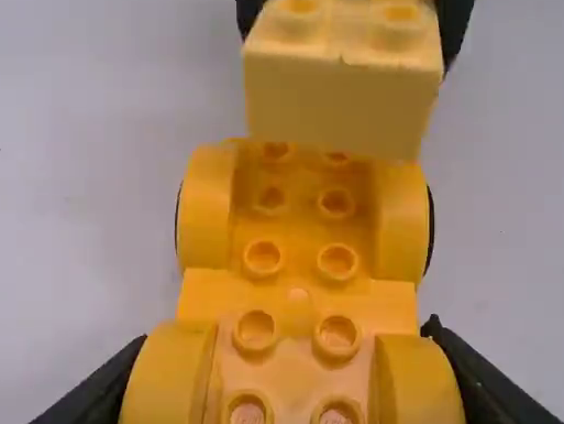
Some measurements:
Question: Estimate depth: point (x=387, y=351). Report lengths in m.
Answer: roughly 0.078 metres

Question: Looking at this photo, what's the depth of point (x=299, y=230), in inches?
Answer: roughly 3.9 inches

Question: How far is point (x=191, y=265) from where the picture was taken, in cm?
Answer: roughly 9.6 centimetres

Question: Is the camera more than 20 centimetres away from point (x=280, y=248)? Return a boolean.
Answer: false

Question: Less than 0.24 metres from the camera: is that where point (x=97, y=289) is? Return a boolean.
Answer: true

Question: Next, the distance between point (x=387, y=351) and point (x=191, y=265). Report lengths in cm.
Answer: roughly 4.5 centimetres

